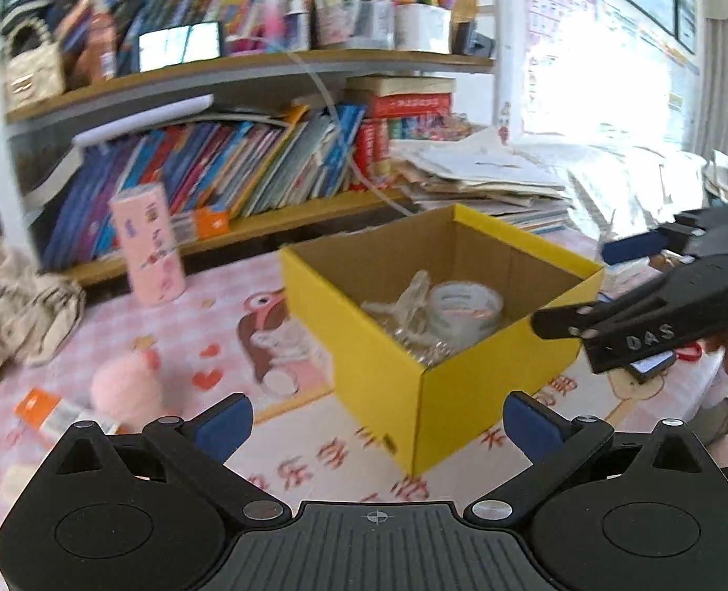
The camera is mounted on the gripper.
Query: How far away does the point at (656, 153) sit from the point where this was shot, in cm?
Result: ~151.1 cm
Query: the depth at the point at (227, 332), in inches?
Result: ~18.2 in
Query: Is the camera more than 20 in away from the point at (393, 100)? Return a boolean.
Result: True
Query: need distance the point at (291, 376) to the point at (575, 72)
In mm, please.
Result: ~1598 mm
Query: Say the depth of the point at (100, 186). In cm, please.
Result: ~53.3 cm
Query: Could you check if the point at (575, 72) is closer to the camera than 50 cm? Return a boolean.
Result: False
